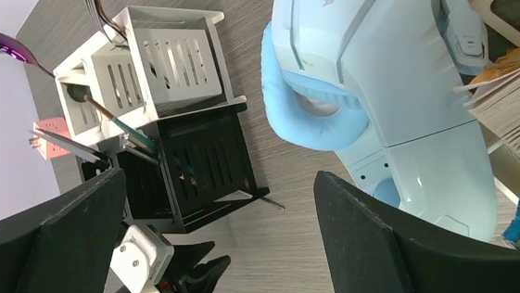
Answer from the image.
- In order to align with the purple spoon, should the arm translate left or right? Answer in a sentence.
- In this image, the purple spoon sits on the gripper's left.
- How far away does the purple spoon sit from the point where this was shot? Report lengths in cm. Answer in a sentence.
- Relative to the camera, the purple spoon sits at a depth of 41.5 centimeters.
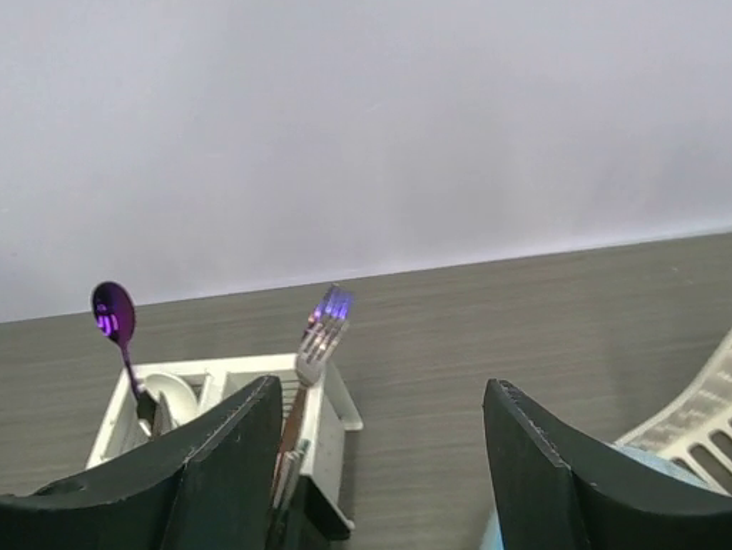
- In order to align with the purple spoon, should the arm translate left or right? Answer in a sentence.
- In this image, the purple spoon sits on the gripper's left.
- How far away does the purple spoon sit from the point where this was shot? Report lengths in cm. Answer in a sentence.
- Relative to the camera, the purple spoon sits at a depth of 46.9 centimeters.
